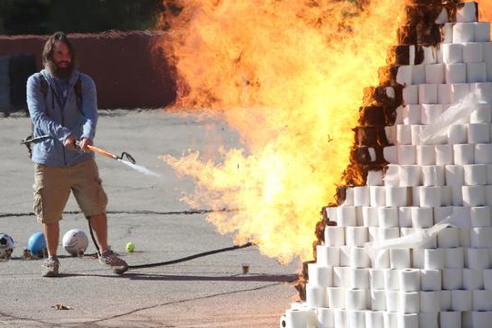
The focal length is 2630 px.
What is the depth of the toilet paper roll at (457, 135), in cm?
1441.4
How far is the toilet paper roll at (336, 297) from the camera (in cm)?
1489.8
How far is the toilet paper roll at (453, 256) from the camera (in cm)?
1426.6
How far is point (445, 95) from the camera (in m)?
14.492
